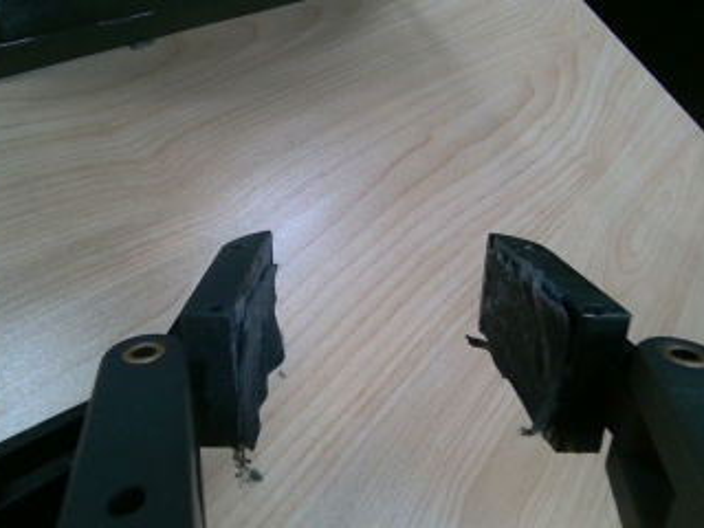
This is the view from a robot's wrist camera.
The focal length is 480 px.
1. Report the point-to-point distance between the point at column 108, row 159 and the point at column 502, row 430. Use cm. Roughly is fine. Just the number.
18
2. please estimate depth for the point at column 652, row 267
Use cm. Roughly is fine. Just the number.
31
3. Is it the case that the point at column 108, row 159 is closer to the camera than the point at column 188, row 342?
No.
